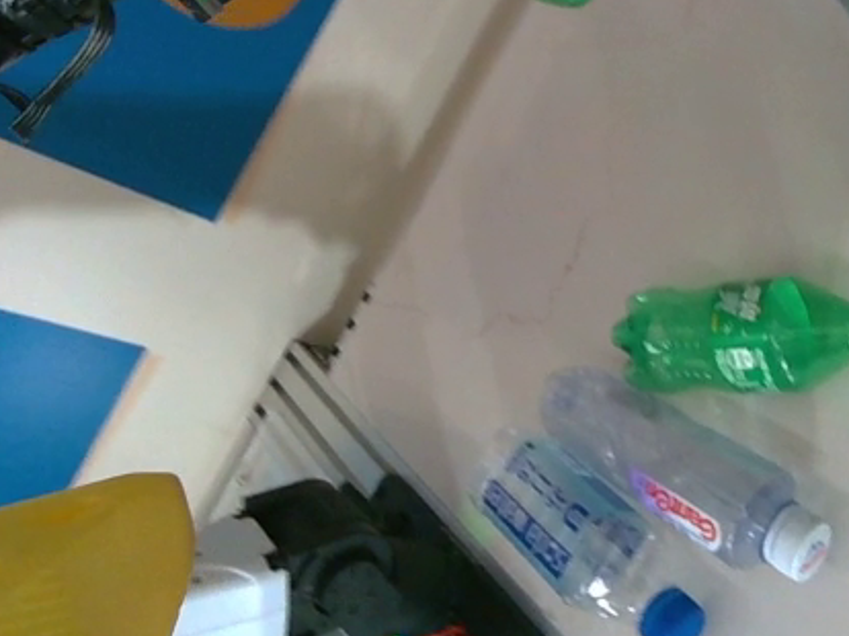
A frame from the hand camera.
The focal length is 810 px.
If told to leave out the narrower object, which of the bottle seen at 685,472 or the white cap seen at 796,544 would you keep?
the bottle
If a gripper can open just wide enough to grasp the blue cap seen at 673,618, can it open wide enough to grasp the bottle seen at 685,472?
no
